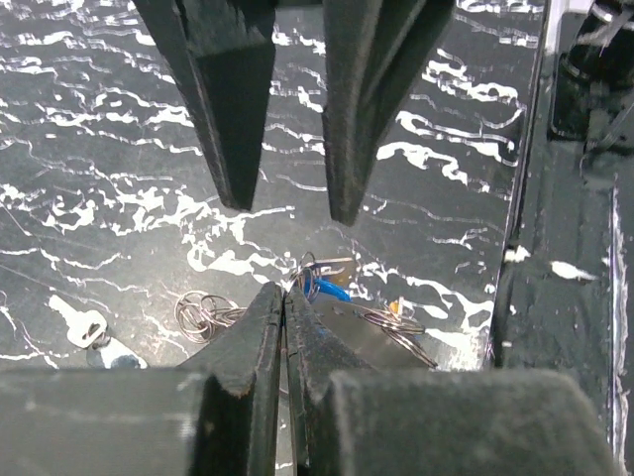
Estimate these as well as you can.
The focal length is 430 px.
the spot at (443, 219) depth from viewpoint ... 0.332 m
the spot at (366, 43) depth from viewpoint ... 0.104 m
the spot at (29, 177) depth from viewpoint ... 0.364 m
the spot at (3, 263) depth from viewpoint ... 0.314 m
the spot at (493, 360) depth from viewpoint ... 0.273 m
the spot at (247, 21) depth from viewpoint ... 0.137 m
